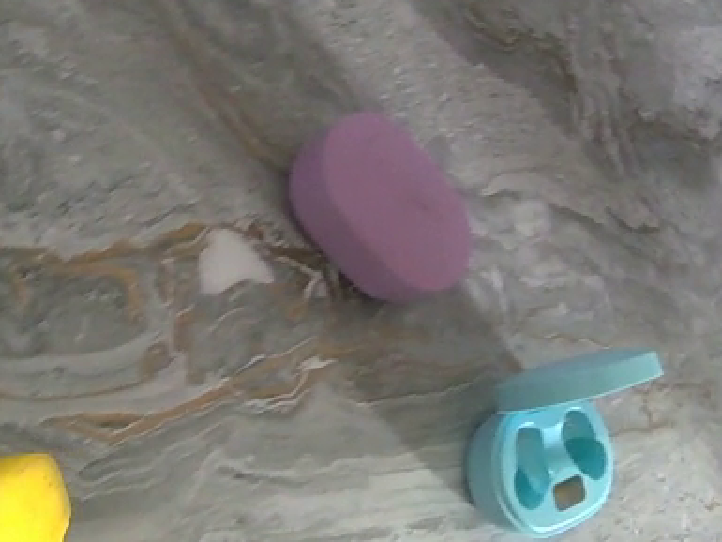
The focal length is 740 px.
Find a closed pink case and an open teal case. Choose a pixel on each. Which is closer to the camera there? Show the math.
Closed pink case: at (379, 207), depth ≈ 20.8 cm
Open teal case: at (557, 462), depth ≈ 23.6 cm
Comparison: 20.8 < 23.6
Answer: closed pink case
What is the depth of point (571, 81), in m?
0.343
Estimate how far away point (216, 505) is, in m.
0.179
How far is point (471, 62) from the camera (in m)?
0.298
